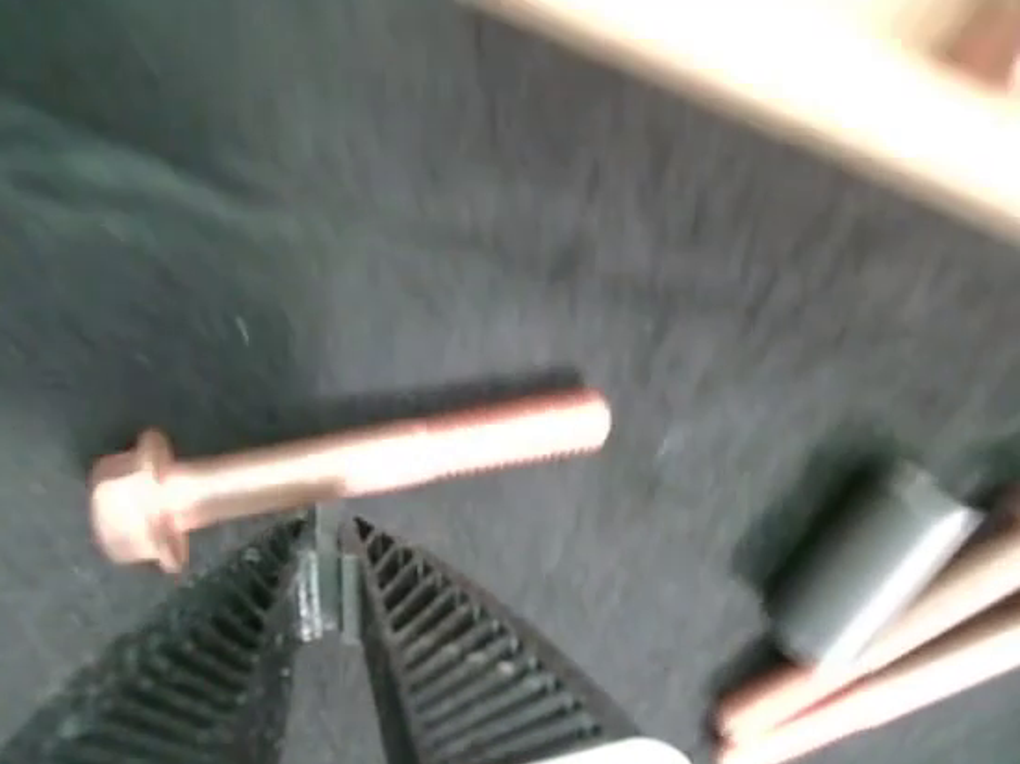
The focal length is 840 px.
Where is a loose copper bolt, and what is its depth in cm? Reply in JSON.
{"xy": [344, 464], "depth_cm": 13.7}
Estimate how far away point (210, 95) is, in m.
0.121
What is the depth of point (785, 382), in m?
0.143
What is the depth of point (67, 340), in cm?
13.4
